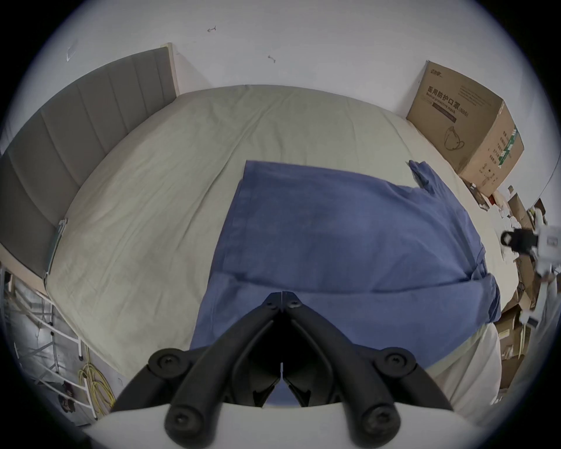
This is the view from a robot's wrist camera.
<question>i need the depth for the spot at pixel (x=395, y=173)
Roughly is fine. Tell me briefly.</question>
<answer>About 33 cm from the camera.</answer>
<question>How much distance lies between the spot at pixel (x=345, y=95) and the spot at pixel (x=182, y=94), point to point? Roughly is fine. Tell me briefly.</question>
<answer>It comes to 98 cm.</answer>
<question>hey which is further back, the spot at pixel (x=182, y=94) or the spot at pixel (x=190, y=313)
Tell me briefly.</question>
<answer>The spot at pixel (x=182, y=94) is more distant.</answer>
<question>Camera-to-spot at pixel (x=389, y=189) range? Roughly is fine. Tell me briefly.</question>
<answer>Estimated at 29 cm.</answer>
<question>Say the depth of the spot at pixel (x=341, y=320). Roughly is fine. Tell me briefly.</question>
<answer>Its depth is about 16 cm.</answer>
